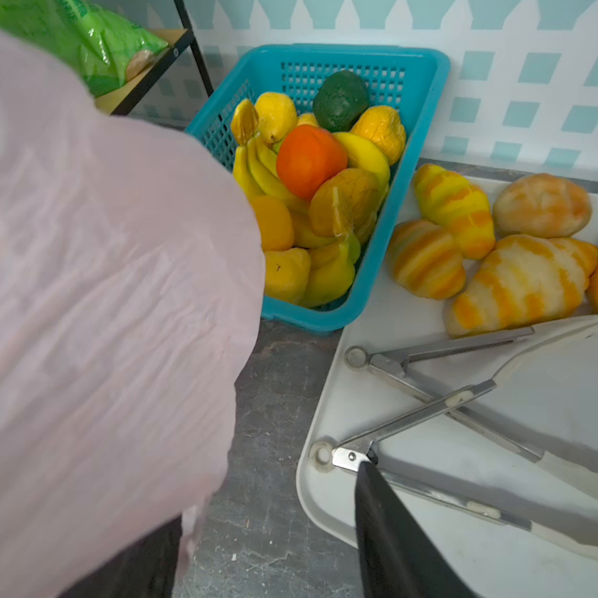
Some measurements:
[INFO] TCP to the white tray at 591,422 along tool axis: 13.9 cm
[INFO] lateral correction for the white tray at 591,422: right
